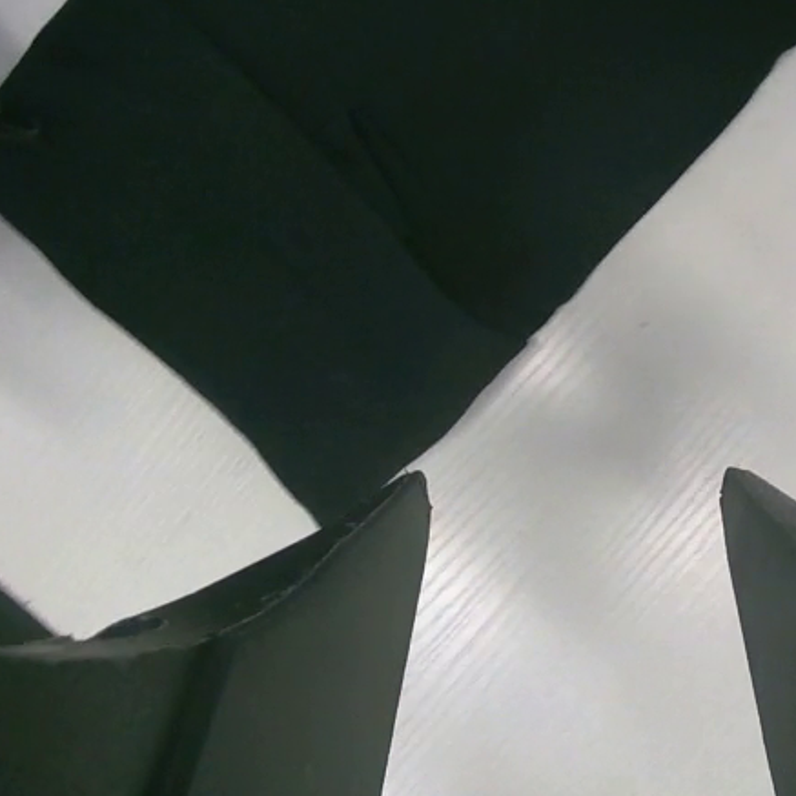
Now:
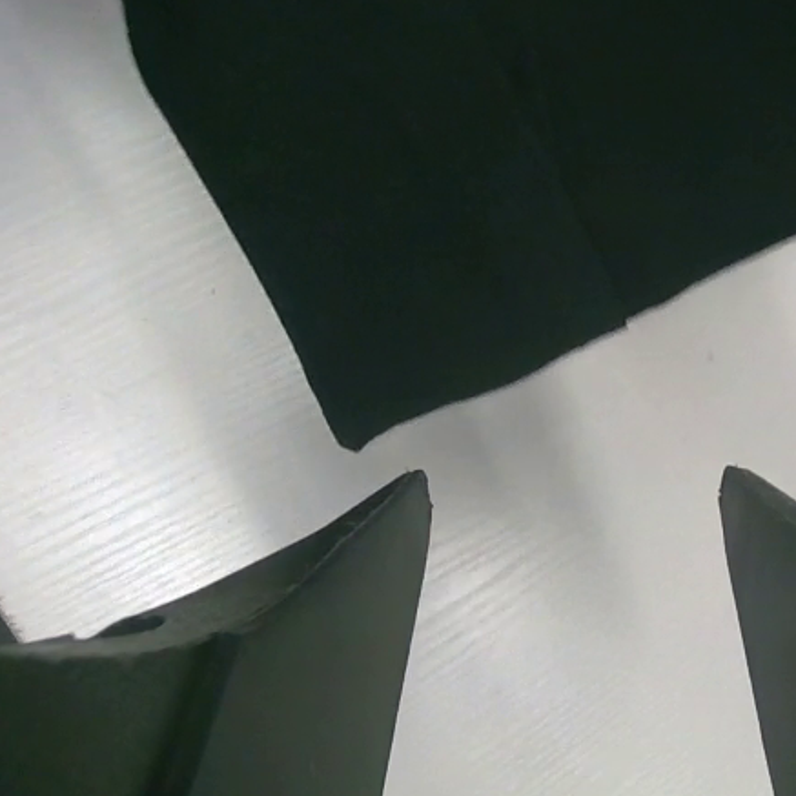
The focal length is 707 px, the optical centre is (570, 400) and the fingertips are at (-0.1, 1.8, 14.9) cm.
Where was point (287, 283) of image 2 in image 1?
[227, 398]
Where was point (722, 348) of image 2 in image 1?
[651, 311]
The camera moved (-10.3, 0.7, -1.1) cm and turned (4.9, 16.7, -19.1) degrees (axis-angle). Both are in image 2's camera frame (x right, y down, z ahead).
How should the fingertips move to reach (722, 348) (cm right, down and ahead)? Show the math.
In image 1: (651, 311)
Lens distortion: small
With the camera's turn undone = (651, 311) rotated by (-4.9, -16.7, 19.1) degrees = (462, 368)
Parallax in x = 462 - 722 = -260 px
Pixels from centre = 462 - 570 = -108 px
Depth = (focal length * move right - pixels from centre * move ahead) / parallax = (707 * (-10.3) - (-108) * (-1.1)) / (-260) = (-7282.1 - 118.8) / (-260) = -7400.9 / (-260) = 28.5 cm
Right of the camera = (x - centre x) * depth / focal length = (722 - 570) * 28.5 / 707 = 6.1 cm
Down from the camera = (y - centre y) * depth / focal length = (348 - 400) * 28.5 / 707 = -2.1 cm
From the fingertips = (right, down, depth) - fingertips = (6.1, -2.1, 28.5) - (-0.1, 1.8, 14.9) = (6.2, -3.9, 13.6) cm
Between the fingers? no
